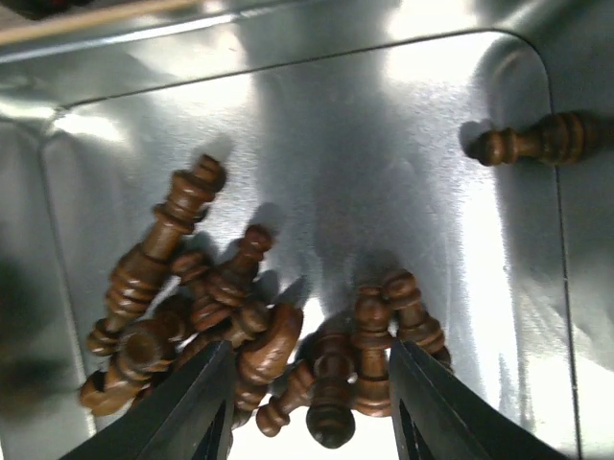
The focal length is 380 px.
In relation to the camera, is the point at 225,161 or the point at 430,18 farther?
the point at 225,161

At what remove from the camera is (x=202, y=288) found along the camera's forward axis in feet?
0.416

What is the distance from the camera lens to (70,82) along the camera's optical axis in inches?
4.59

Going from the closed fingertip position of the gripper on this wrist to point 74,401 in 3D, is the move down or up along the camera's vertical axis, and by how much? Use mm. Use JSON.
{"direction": "down", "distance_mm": 31}

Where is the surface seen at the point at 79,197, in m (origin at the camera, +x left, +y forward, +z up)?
(0.086, 0.141, 0.012)

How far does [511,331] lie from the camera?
0.129 meters

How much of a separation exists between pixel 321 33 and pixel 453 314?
0.102 metres

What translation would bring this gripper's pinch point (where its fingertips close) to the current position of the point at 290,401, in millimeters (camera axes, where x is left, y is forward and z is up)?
(7, 34, -25)

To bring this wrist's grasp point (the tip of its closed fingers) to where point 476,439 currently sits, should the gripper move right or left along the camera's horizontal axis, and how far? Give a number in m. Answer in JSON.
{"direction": "right", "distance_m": 0.022}

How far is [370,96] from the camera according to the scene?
0.127 m

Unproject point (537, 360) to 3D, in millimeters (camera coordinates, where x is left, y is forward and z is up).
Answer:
(-81, 129, -46)

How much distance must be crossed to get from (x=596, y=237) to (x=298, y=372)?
0.342 feet

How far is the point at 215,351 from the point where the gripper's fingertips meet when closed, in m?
0.026

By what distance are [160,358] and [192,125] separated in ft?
0.262

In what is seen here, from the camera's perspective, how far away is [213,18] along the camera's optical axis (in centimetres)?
9.1

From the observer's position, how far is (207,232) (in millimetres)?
137

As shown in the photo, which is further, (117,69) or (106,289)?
(106,289)

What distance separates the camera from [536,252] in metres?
0.126

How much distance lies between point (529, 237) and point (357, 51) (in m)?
0.086

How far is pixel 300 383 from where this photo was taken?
0.127 m

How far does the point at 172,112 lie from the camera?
134 millimetres

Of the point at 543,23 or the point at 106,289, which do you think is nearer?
the point at 543,23

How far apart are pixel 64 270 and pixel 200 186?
7.0 centimetres

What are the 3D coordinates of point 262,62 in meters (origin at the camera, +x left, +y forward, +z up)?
(0.014, 0.126, 0.057)

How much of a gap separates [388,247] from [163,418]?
0.093 meters
